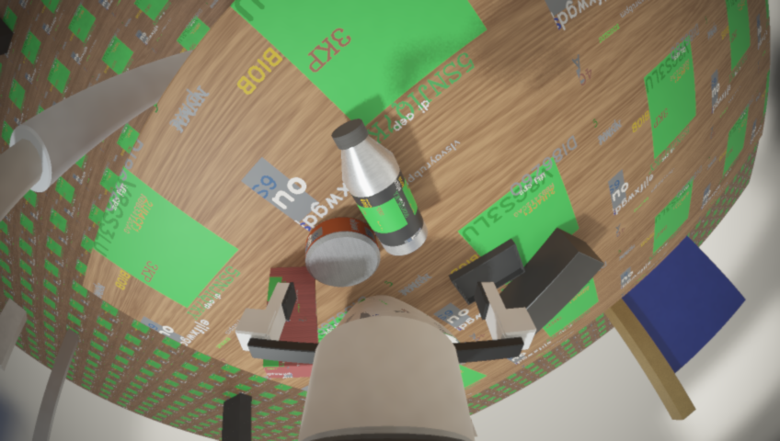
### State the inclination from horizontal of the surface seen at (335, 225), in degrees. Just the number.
90

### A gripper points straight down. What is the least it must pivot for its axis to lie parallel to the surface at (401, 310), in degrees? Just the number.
30

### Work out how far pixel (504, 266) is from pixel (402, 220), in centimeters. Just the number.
24.3

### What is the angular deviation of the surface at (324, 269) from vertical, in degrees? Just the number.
90

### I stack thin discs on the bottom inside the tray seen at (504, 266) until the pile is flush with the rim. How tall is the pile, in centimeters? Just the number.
1.0

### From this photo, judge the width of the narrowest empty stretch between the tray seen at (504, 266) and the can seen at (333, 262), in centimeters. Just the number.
12.9

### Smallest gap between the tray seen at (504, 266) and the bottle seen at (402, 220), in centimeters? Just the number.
12.9

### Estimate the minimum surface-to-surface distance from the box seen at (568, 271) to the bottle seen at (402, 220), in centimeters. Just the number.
23.0

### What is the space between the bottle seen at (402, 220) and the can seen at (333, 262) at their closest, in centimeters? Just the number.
0.5

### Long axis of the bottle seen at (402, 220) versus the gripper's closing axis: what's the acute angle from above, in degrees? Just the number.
67

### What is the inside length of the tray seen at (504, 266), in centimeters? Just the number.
10.2

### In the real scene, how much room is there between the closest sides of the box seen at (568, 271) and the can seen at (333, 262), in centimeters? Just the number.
25.8

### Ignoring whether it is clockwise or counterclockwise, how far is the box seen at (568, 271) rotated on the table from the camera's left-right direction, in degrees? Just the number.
62

